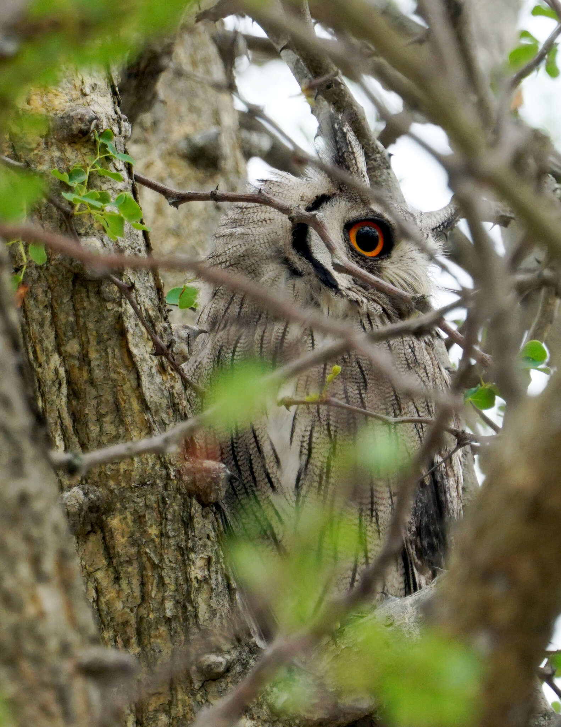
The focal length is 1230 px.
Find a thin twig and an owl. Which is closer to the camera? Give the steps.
Thin twig: at (376, 416), depth ≈ 43.8 cm
Owl: at (327, 432), depth ≈ 54.6 cm
Comparison: 43.8 < 54.6
Closer to the camera: thin twig
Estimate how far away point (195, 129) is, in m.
0.757
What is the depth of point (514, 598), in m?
0.323
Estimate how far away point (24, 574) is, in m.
0.323
